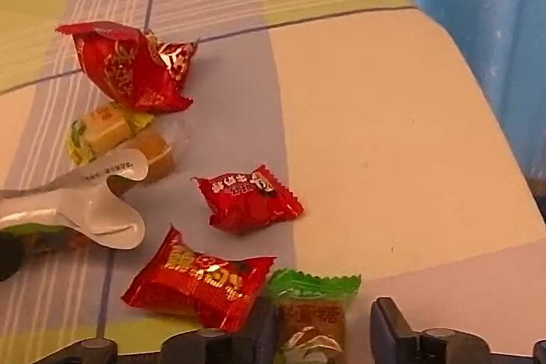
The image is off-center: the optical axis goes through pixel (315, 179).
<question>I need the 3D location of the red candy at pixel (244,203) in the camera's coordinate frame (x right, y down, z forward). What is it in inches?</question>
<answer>(-1.1, 0.3, 7.8)</answer>
